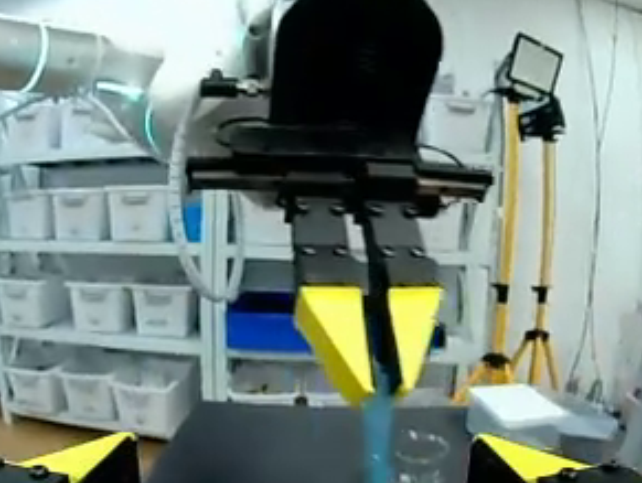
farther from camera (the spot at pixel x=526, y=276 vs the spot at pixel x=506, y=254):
the spot at pixel x=526, y=276
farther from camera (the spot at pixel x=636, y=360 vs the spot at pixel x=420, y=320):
the spot at pixel x=636, y=360
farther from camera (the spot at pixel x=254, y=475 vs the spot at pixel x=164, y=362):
the spot at pixel x=164, y=362
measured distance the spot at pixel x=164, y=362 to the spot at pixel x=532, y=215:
2.07 metres
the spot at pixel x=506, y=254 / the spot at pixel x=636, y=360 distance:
1.53 metres
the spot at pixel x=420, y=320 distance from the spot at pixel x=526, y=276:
2.46 metres
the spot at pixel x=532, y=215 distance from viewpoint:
2.34 metres
